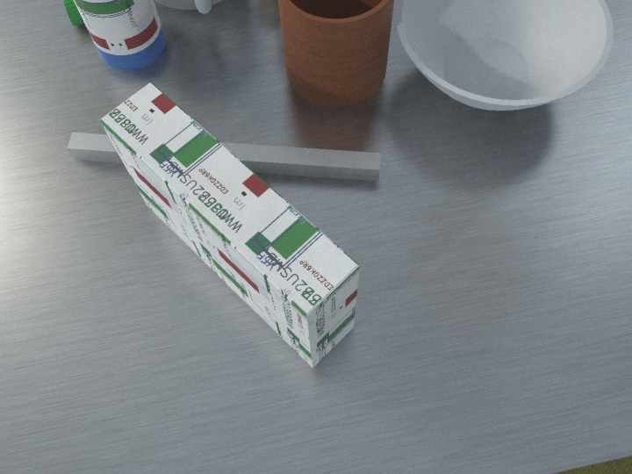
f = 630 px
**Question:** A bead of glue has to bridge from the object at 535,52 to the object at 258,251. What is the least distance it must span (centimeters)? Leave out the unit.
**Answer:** 12.9

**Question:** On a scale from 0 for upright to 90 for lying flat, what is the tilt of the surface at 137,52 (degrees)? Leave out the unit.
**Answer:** 1

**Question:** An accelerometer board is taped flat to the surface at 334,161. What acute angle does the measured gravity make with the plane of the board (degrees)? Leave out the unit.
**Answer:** 90

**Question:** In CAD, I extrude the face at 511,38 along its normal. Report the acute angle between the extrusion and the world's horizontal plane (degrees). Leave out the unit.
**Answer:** 40

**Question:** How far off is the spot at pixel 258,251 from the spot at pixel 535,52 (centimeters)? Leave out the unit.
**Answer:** 26.3

